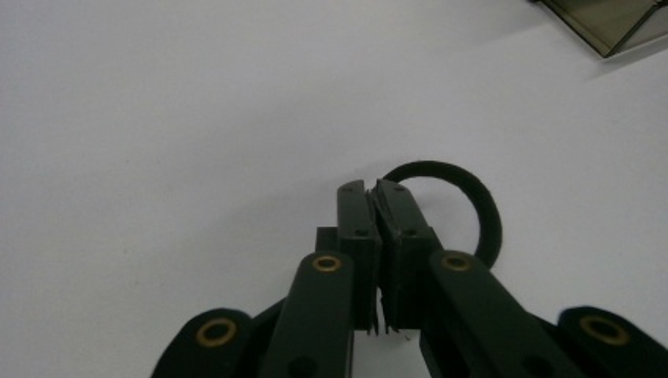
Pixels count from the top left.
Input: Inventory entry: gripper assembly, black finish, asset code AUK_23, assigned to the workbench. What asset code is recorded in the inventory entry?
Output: The recorded asset code is AUK_23.
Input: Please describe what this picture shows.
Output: A black robotic gripper is positioned over a pale, plain surface beside a dark, curved band, with part of a translucent, angular object visible in the upper right corner.
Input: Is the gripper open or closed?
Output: The gripper is closed or very nearly closed.
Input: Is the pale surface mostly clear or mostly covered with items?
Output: Mostly clear
Input: Distance from camera to the surface at column 331, row 106 minus distance to the surface at column 92, row 290: what is it? Answer in cm.
Output: 4.2
